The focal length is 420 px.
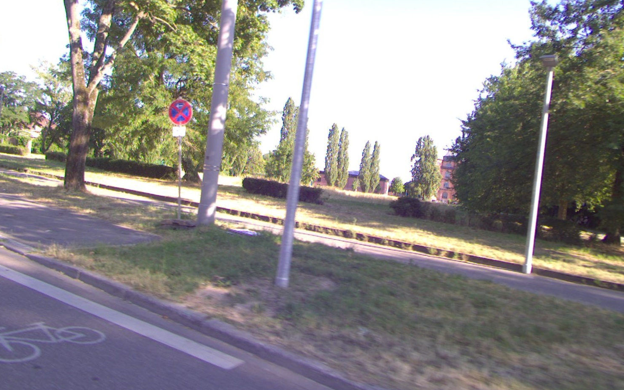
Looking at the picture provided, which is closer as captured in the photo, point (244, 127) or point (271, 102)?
point (244, 127)

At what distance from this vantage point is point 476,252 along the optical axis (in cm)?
1016

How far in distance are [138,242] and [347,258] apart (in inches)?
167

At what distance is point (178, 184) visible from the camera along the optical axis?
24.0 metres

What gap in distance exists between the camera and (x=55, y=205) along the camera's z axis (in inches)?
493

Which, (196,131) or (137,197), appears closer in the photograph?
(137,197)

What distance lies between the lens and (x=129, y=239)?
8.71 metres

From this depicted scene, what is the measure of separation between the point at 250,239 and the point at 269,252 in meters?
1.31

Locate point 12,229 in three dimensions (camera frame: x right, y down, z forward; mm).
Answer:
(-6065, 676, 8683)

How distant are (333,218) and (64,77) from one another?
15973mm

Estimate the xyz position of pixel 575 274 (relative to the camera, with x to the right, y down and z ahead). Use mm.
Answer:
(5763, 1668, 8933)

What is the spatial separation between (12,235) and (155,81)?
16.7 m

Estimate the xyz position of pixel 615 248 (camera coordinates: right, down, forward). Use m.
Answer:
(11.30, 1.93, 15.19)

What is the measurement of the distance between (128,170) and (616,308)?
29.8m

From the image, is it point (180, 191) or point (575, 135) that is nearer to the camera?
point (575, 135)

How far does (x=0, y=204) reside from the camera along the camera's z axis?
11.8 meters

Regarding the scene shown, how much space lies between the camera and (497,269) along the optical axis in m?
9.50

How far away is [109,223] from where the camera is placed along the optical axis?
10.5 meters

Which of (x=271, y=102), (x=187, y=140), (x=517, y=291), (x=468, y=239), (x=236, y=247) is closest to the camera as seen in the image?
(x=517, y=291)

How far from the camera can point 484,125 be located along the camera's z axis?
26952 mm

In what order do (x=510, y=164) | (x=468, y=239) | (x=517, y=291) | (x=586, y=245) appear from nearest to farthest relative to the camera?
(x=517, y=291) < (x=468, y=239) < (x=586, y=245) < (x=510, y=164)

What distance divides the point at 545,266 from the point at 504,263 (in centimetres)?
91

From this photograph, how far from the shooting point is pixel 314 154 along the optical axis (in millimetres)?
75155
